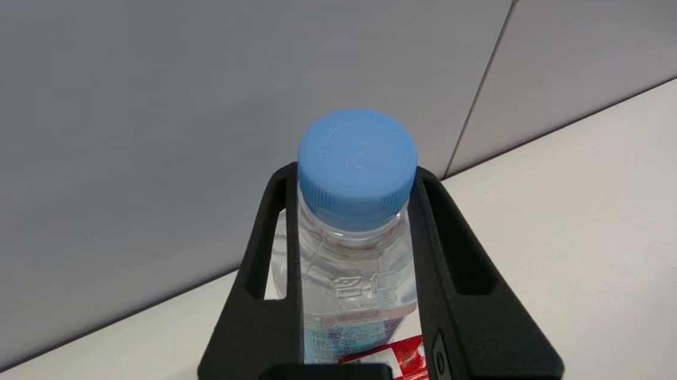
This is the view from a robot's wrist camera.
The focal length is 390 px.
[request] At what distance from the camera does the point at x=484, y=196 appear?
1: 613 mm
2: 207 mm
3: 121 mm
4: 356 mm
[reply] 4: 356 mm
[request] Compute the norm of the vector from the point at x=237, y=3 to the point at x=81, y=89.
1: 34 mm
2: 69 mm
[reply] 2: 69 mm
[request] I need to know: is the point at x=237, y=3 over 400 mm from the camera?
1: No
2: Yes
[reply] 1: No
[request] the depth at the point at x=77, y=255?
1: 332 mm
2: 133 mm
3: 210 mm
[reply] 3: 210 mm
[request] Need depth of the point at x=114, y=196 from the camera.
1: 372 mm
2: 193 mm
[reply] 2: 193 mm
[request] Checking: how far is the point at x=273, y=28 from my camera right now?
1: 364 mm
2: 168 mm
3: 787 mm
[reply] 2: 168 mm
